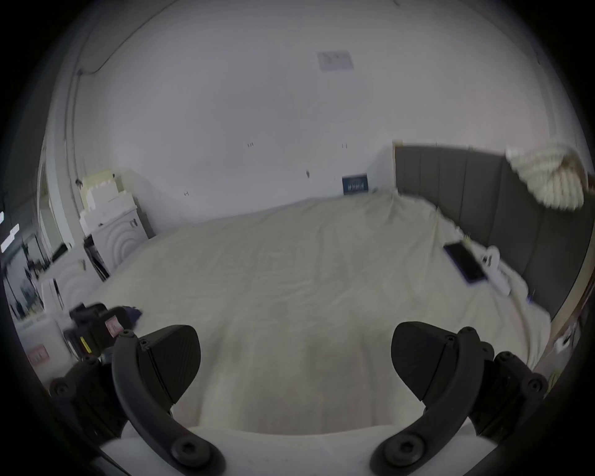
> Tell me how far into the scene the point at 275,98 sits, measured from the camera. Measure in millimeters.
about 890 mm
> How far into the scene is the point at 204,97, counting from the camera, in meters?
about 0.871 m
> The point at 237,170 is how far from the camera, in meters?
about 1.127 m
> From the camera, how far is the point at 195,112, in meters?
about 0.924 m
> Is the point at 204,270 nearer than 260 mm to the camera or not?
no
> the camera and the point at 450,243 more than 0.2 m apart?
yes
